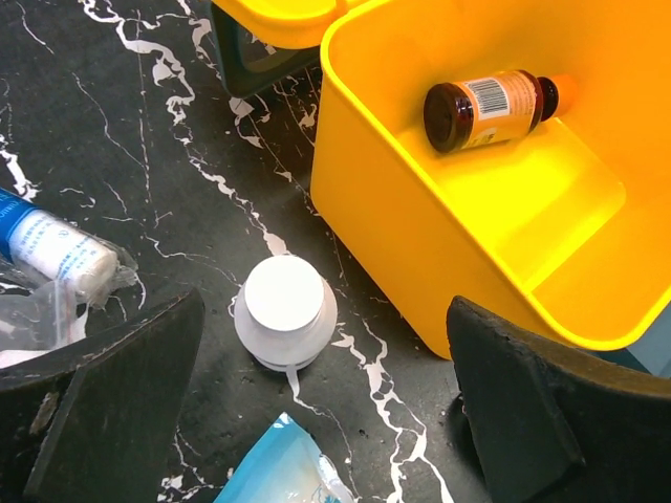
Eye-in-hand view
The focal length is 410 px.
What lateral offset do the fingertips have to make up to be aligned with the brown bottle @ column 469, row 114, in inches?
Maybe 3.5 in right.
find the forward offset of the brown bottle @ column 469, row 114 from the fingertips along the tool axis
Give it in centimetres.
Around 14.9 cm forward.
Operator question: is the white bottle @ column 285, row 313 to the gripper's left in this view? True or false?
True
